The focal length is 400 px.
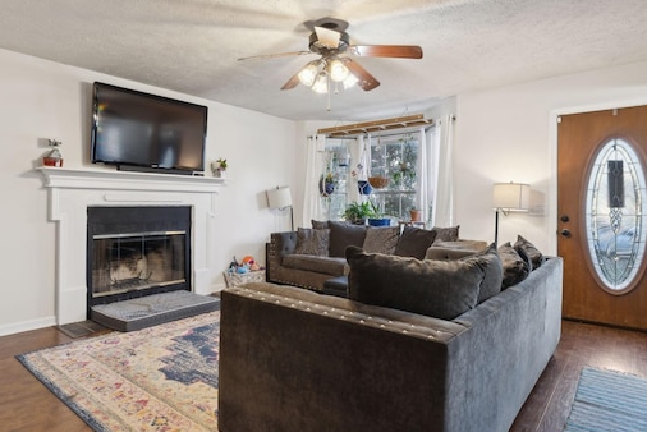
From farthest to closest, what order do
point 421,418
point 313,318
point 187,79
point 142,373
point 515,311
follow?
point 187,79 > point 142,373 > point 515,311 > point 313,318 > point 421,418

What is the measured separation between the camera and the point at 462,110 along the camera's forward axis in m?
4.77

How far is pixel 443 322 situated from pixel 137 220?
3.72m

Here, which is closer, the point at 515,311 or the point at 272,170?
the point at 515,311

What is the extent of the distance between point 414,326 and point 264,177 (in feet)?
15.4

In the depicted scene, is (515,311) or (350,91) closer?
(515,311)

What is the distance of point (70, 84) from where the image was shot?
3.66m

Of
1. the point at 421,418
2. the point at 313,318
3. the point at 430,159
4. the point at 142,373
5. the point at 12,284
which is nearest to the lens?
the point at 421,418

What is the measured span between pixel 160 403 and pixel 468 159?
4074 mm

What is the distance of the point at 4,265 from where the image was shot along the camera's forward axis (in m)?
3.24

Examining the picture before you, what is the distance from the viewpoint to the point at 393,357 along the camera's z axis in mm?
1255

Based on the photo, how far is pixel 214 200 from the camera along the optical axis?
493 cm

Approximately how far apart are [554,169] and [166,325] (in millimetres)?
4136

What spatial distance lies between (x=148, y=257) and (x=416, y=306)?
3736 millimetres

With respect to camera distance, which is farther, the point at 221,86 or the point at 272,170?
the point at 272,170

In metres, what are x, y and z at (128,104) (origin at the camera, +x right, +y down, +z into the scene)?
(-1.98, -1.13, 3.95)

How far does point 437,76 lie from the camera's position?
13.3 feet

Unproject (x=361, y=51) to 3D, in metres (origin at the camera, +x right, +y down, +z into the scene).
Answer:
(0.25, -1.13, 2.77)

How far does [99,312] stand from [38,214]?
1.05 metres

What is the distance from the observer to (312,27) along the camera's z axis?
9.48 ft

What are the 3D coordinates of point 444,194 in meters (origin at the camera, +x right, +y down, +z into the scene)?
(1.49, -0.26, 5.04)

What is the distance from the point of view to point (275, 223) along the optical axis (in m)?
5.95

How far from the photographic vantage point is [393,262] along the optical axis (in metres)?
1.56
